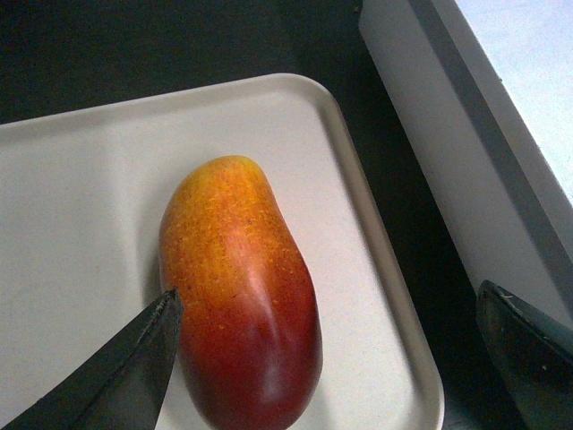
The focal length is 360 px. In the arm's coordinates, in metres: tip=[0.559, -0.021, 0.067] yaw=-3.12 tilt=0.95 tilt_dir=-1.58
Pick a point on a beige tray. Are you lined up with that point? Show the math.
Beige tray: pixel (72, 225)
Going straight down, the gripper lands at: (316, 324)
Gap right in the image ≈ -0.127 m
Gap up in the image ≈ 0.060 m
Image right, in the arm's axes = (cos(yaw), sin(yaw)) = (cos(-3.12), sin(-3.12)) = (-1.000, -0.022)
Image up, in the arm's axes = (-sin(yaw), cos(yaw)) = (0.022, -1.000)
Move = gap right · image right + gap up · image up = -0.127 · (-1.000, -0.022) + 0.060 · (0.022, -1.000) = (0.128, -0.057) m
New position = tip + move = (0.559, -0.021) + (0.128, -0.057) = (0.687, -0.078) m
Length of the move = √(0.128² + (-0.057)²) = 0.140 m
Lined up (within 0.02 m)? 0.140 ≥ 0.02, so no
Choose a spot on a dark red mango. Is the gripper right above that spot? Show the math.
Dark red mango: pixel (237, 288)
Going straight down, the gripper lands at: (316, 324)
Gap right in the image ≈ -0.028 m
Gap up in the image ≈ 0.011 m
Image right, in the arm's axes = (cos(yaw), sin(yaw)) = (cos(-3.12), sin(-3.12)) = (-1.000, -0.022)
Image up, in the arm's axes = (-sin(yaw), cos(yaw)) = (0.022, -1.000)
Move = gap right · image right + gap up · image up = -0.028 · (-1.000, -0.022) + 0.011 · (0.022, -1.000) = (0.028, -0.010) m
New position = tip + move = (0.559, -0.021) + (0.028, -0.010) = (0.587, -0.031) m
Length of the move = √(0.028² + (-0.010)²) = 0.030 m
Lined up (within 0.02 m)? 0.030 ≥ 0.02, so no
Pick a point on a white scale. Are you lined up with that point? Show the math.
White scale: pixel (466, 153)
Going straight down, the gripper lands at: (316, 324)
Gap right in the image ≈ 0.067 m
Gap up in the image ≈ 0.068 m
Image right, in the arm's axes = (cos(yaw), sin(yaw)) = (cos(-3.12), sin(-3.12)) = (-1.000, -0.022)
Image up, in the arm's axes = (-sin(yaw), cos(yaw)) = (0.022, -1.000)
Move = gap right · image right + gap up · image up = 0.067 · (-1.000, -0.022) + 0.068 · (0.022, -1.000) = (-0.066, -0.069) m
New position = tip + move = (0.559, -0.021) + (-0.066, -0.069) = (0.493, -0.090) m
Length of the move = √((-0.066)² + (-0.069)²) = 0.095 m
Lined up (within 0.02 m)? 0.095 ≥ 0.02, so no
